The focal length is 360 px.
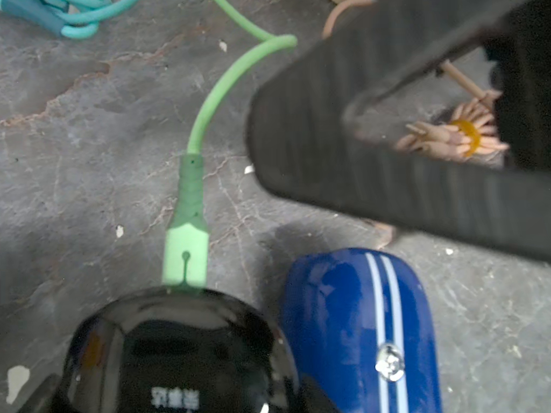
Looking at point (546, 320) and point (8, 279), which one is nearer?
point (8, 279)

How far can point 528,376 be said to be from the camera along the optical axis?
212 mm

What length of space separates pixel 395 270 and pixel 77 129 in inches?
5.00

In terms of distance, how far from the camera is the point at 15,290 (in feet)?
0.347

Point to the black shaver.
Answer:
(176, 375)

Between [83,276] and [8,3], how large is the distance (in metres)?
0.093

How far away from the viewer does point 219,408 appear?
0.070m

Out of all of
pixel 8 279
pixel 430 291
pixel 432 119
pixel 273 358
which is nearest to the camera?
pixel 273 358

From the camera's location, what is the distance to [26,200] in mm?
111

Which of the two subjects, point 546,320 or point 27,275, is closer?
point 27,275

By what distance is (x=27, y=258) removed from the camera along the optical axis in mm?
109

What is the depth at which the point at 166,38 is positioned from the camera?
0.149 m

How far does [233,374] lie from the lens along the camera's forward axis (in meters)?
0.073

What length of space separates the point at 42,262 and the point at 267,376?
86mm

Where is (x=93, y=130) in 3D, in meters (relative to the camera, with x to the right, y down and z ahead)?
(-0.070, -0.027, 0.127)

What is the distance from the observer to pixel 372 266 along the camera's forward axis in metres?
0.142

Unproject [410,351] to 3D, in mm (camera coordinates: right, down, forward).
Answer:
(41, 44, 138)

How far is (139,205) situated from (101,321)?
6.5 cm
